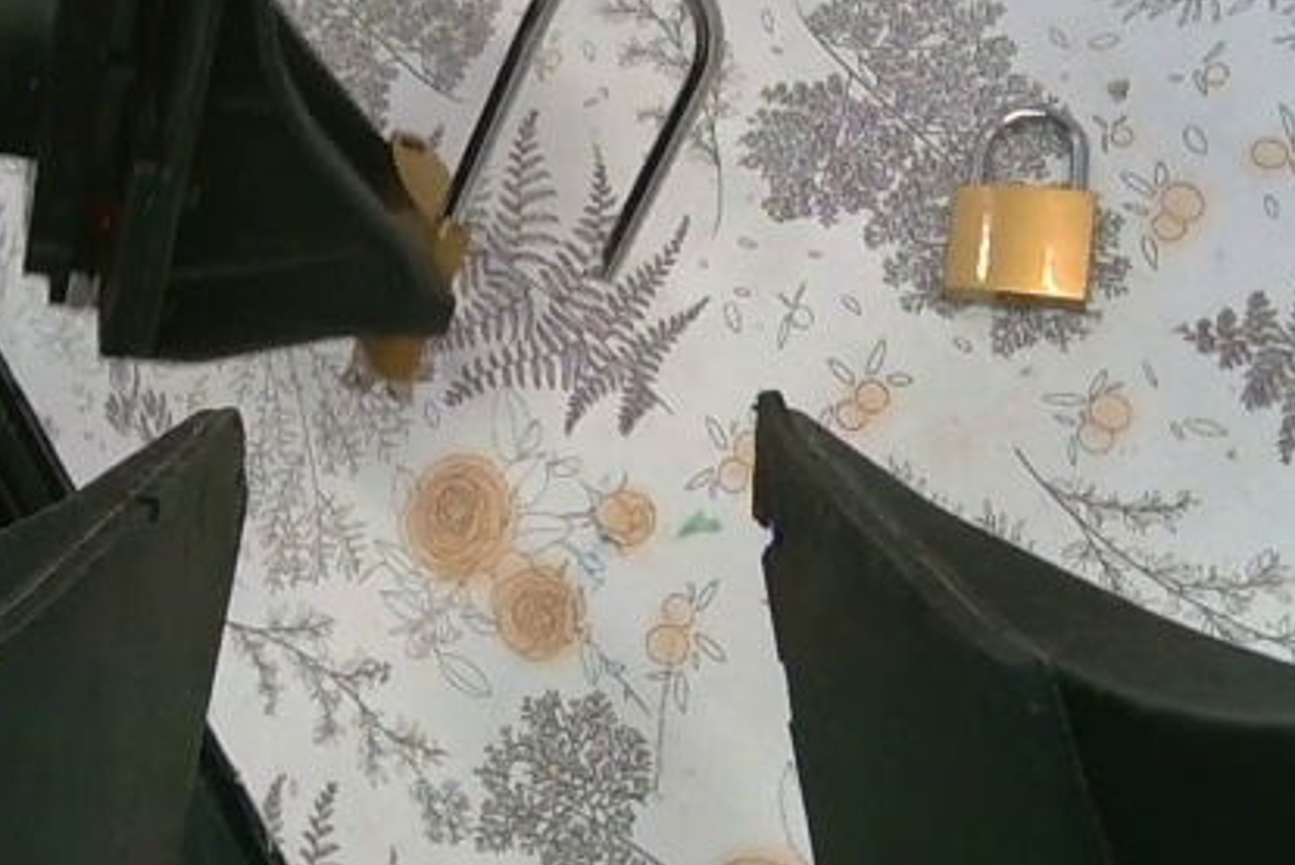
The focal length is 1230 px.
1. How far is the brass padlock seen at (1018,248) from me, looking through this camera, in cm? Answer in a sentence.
Relative to the camera, the brass padlock seen at (1018,248) sits at a depth of 32.6 cm.
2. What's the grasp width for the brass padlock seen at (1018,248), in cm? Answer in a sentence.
Measured across, the brass padlock seen at (1018,248) comes to 3.5 cm.
